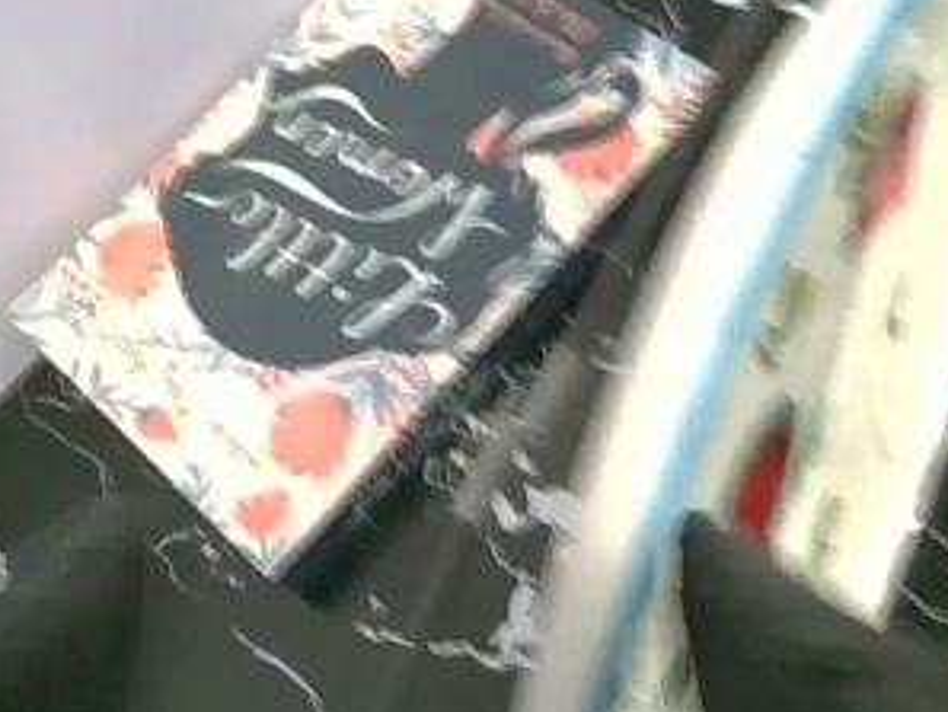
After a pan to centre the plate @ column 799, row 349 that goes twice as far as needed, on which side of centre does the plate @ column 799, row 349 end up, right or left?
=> left
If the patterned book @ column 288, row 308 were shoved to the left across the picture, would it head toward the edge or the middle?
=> the edge
